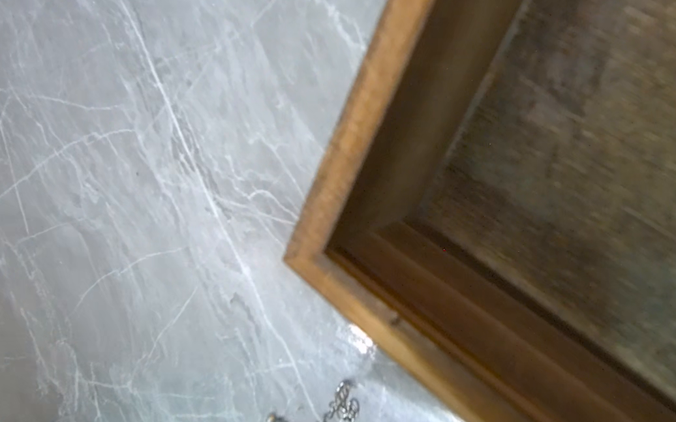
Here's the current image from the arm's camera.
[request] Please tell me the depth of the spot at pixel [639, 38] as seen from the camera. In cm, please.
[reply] Approximately 7.0 centimeters.
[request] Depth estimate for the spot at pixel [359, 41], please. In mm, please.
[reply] Roughly 102 millimeters.
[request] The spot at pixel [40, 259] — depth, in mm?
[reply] About 197 millimeters from the camera.
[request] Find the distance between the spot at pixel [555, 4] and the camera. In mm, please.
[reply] Estimated at 76 millimeters.
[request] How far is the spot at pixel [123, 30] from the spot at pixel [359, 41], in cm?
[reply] Somewhere around 8.6 centimeters.
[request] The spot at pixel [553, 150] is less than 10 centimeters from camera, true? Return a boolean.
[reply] True
